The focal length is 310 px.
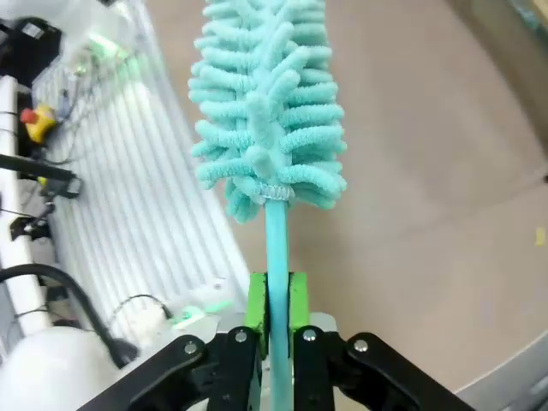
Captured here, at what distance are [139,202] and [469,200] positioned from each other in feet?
1.89

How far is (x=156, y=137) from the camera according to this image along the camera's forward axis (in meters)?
0.59

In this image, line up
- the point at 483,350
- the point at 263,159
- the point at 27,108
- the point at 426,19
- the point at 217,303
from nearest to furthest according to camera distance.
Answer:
1. the point at 263,159
2. the point at 483,350
3. the point at 426,19
4. the point at 217,303
5. the point at 27,108

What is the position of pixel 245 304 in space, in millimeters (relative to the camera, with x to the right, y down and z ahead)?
(-51, 164, 531)

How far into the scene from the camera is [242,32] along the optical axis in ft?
0.41

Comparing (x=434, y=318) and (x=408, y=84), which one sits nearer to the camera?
(x=434, y=318)

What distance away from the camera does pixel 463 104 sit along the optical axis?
0.35m

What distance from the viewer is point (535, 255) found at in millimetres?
310

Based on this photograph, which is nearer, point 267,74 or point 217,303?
point 267,74

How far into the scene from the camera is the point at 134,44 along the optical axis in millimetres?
636

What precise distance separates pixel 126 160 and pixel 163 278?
10.35 inches

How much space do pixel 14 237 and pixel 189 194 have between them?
1.523 feet

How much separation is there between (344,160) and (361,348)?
309mm

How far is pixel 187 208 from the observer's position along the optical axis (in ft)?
1.86

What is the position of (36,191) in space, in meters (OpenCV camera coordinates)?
(-0.597, -0.051, 0.616)

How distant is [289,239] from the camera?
387 millimetres

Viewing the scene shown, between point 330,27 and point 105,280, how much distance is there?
64.5cm

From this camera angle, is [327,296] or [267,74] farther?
[327,296]

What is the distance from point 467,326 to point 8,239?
36.79 inches

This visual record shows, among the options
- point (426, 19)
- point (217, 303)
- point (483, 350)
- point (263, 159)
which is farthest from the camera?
point (217, 303)

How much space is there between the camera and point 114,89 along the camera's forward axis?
0.63 m

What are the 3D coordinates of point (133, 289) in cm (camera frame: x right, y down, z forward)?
(-28.8, 15.9, 57.5)

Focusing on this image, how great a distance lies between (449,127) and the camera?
349mm
